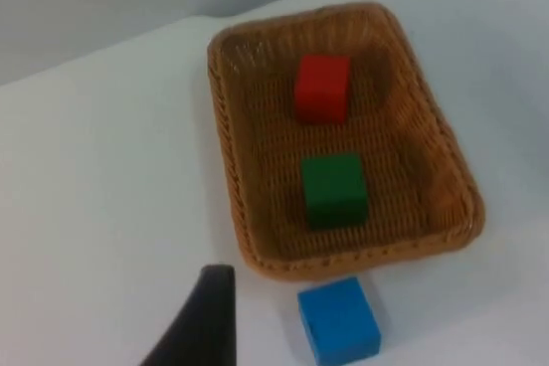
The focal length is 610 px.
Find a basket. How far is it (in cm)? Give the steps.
Position in the image: (444, 162)
Edge pixels: (224, 163), (444, 120)
Apparent span = sqrt((444 - 224)^2 + (163 - 120)^2) = 224 px
Real span ≈ 19.7 cm
Distance from the camera = focal length * real span / apparent span = 610 * 19.7 / 224 = 53.6 cm
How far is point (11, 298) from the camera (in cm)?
55.6
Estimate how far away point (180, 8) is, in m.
0.74
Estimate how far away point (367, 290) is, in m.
0.52
